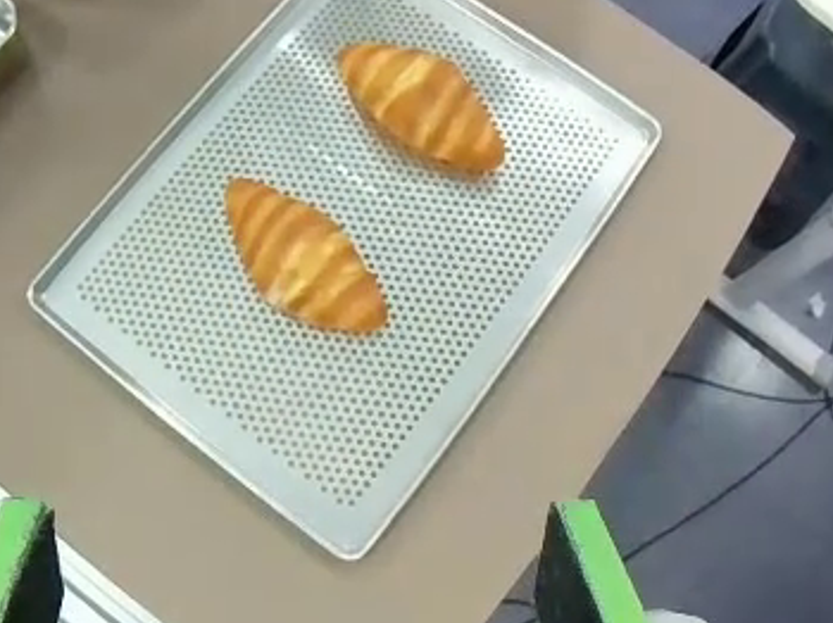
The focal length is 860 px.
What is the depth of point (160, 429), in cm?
59.2
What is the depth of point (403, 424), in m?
0.584
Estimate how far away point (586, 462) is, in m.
0.571
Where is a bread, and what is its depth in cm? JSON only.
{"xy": [308, 272], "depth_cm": 57.3}
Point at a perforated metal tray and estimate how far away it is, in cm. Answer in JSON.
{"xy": [329, 422], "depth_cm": 58.7}
